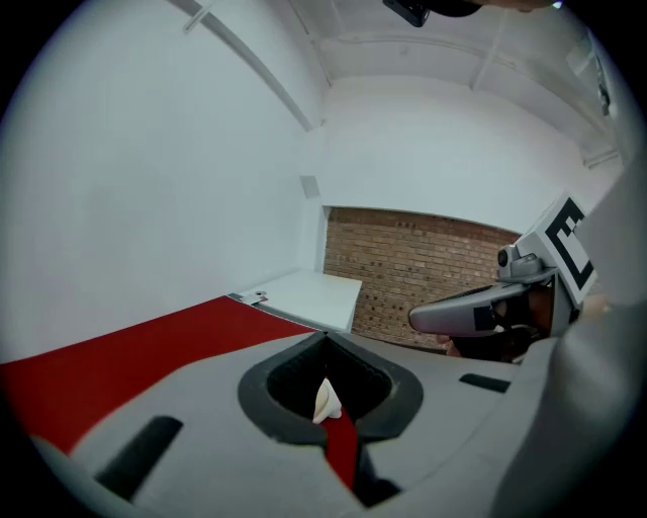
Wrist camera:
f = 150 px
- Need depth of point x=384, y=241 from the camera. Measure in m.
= 1.51
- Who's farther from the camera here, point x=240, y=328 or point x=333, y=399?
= point x=240, y=328
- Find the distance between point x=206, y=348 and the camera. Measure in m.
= 0.38
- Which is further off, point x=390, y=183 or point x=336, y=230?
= point x=336, y=230
